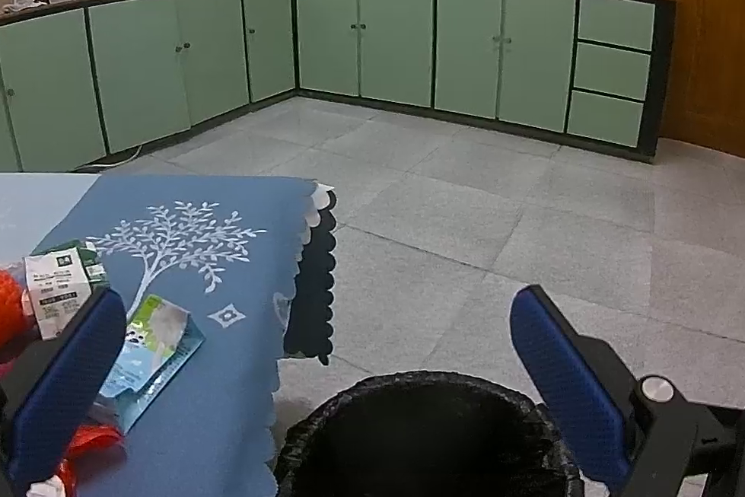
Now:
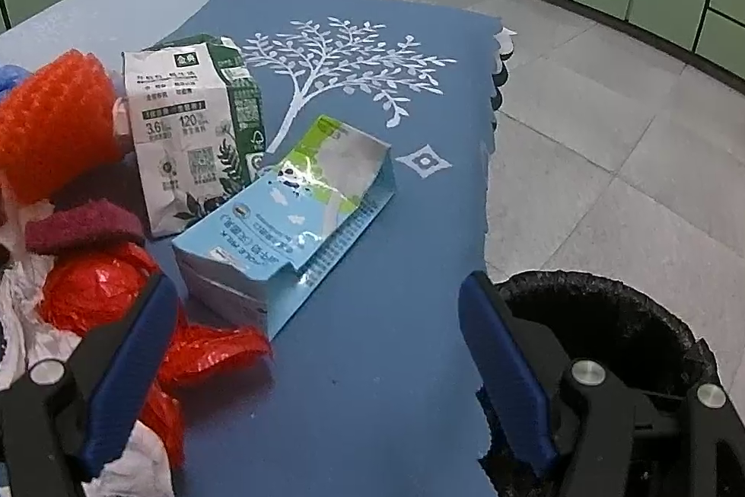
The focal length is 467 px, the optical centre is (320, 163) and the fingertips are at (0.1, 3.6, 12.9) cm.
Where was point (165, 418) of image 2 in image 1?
[61, 470]
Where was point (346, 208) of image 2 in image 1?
[167, 353]
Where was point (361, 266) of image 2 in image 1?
[179, 388]
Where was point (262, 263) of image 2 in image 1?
[113, 388]
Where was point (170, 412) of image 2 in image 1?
[64, 466]
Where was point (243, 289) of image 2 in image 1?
[101, 402]
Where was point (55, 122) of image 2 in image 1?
out of view
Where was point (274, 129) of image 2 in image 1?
[130, 300]
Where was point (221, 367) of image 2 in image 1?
[92, 444]
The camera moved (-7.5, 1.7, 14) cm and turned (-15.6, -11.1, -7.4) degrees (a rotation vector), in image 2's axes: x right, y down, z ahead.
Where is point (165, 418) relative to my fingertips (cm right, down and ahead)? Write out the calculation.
Same point in image 1: (61, 470)
Lens distortion: too large to triangulate
Depth by eye ≈ 12.4 cm
Right of the camera ≈ -4.8 cm
Down from the camera ≈ 8.0 cm
Offset = (right, down, depth) - fingertips = (-4.8, 8.0, 12.4) - (0.1, 3.6, 12.9) = (-4.9, 4.4, -0.5) cm
Between the fingers? no
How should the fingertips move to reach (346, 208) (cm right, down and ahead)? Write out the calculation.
Same point in image 1: (167, 353)
Lens distortion: too large to triangulate
Depth by eye ≈ 22.2 cm
Right of the camera = (x - centre x) × depth / focal length = (346 - 320) × 22.2 / 467 = 1.2 cm
Down from the camera = (y - centre y) × depth / focal length = (208 - 163) × 22.2 / 467 = 2.1 cm
Offset = (right, down, depth) - fingertips = (1.2, 2.1, 22.2) - (0.1, 3.6, 12.9) = (1.1, -1.5, 9.3) cm
Between the fingers? no
